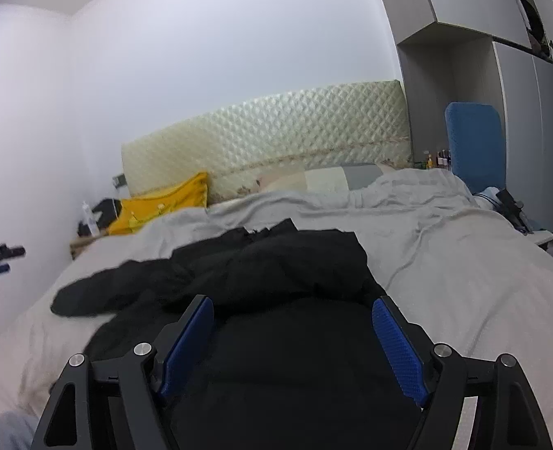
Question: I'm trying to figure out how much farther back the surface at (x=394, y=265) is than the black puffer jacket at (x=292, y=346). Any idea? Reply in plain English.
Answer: Approximately 18.8 cm.

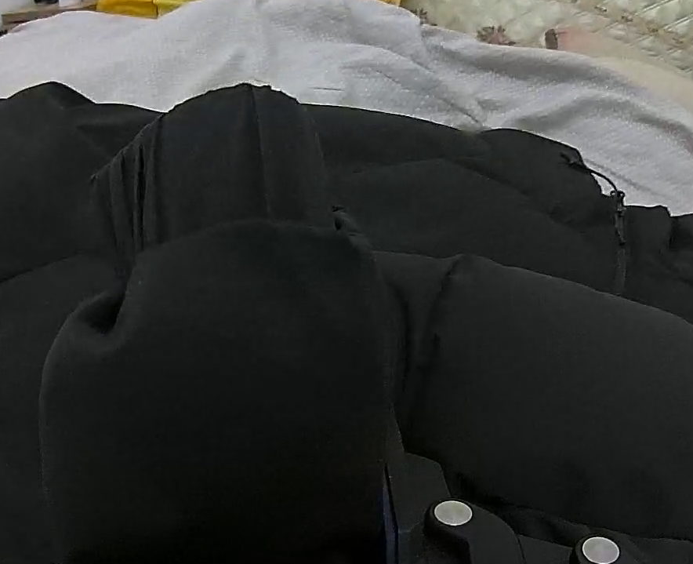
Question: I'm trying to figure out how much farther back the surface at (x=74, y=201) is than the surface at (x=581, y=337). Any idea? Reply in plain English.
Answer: Approximately 9.5 cm.

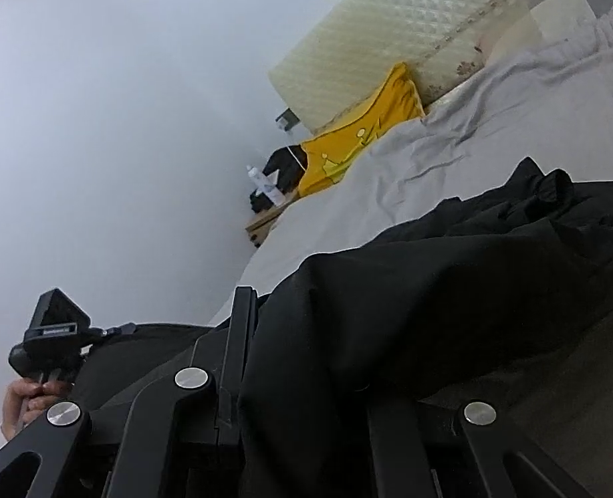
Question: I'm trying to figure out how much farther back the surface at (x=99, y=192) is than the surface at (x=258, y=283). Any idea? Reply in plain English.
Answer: Approximately 33.6 cm.

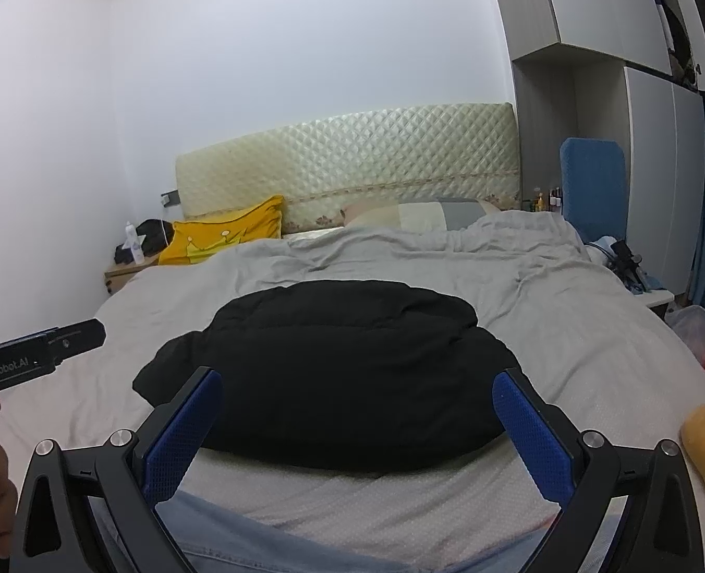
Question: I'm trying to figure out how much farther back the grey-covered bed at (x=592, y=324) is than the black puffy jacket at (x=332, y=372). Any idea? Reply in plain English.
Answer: Approximately 16.0 cm.

